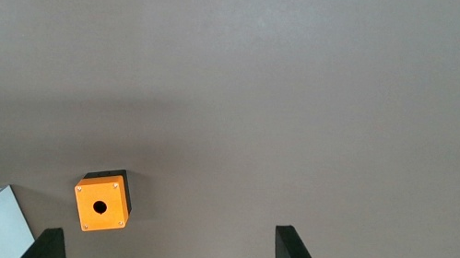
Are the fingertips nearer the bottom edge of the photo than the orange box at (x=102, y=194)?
Yes.
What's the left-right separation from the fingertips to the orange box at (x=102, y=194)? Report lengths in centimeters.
Left: 13.1 centimeters.
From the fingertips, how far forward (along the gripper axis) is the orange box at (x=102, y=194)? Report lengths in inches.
15.4 inches.
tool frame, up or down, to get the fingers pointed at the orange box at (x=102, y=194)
Down.
